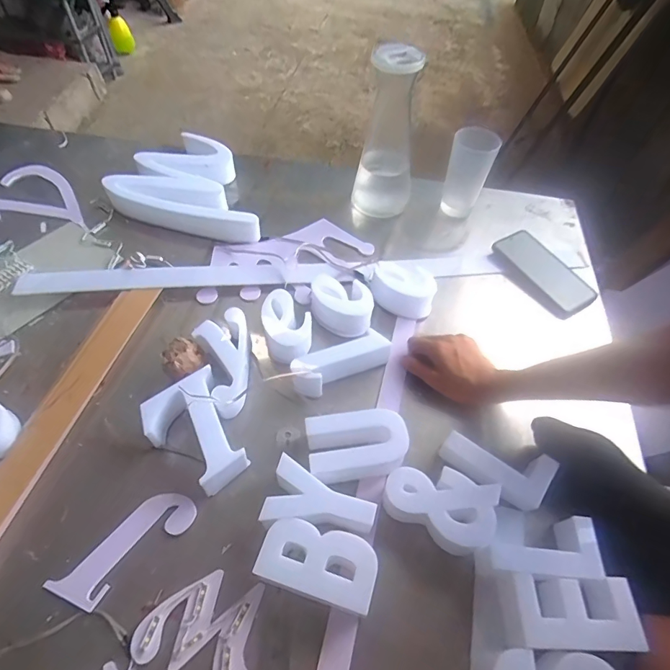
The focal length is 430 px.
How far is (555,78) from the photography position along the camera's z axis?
201.6 centimetres

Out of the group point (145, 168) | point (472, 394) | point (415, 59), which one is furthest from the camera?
point (145, 168)

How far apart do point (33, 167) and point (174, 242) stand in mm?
365

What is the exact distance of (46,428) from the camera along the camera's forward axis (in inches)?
19.98

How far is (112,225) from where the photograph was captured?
73.6 centimetres

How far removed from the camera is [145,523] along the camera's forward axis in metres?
0.455

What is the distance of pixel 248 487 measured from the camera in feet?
1.593

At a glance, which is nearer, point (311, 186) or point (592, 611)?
point (592, 611)

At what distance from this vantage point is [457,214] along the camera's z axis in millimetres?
792

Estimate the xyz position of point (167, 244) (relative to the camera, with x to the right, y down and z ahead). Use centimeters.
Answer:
(-27.9, -15.1, 71.7)

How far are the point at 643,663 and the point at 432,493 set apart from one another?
21.8cm

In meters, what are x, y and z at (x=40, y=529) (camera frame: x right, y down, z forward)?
(-0.307, 0.204, 0.450)

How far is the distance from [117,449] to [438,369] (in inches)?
15.53

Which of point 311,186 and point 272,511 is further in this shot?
point 311,186

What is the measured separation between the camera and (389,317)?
0.644 m

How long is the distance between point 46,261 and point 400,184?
1.934 ft

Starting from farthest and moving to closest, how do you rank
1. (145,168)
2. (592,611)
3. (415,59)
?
(145,168)
(415,59)
(592,611)

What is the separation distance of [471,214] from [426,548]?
1.909ft

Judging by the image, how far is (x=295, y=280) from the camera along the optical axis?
2.158 ft

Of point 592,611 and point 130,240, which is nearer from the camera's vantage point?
point 592,611

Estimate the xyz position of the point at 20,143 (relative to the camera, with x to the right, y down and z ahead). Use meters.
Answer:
(-0.643, -0.393, 0.881)

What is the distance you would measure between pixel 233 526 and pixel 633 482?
428mm

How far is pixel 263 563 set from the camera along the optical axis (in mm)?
402
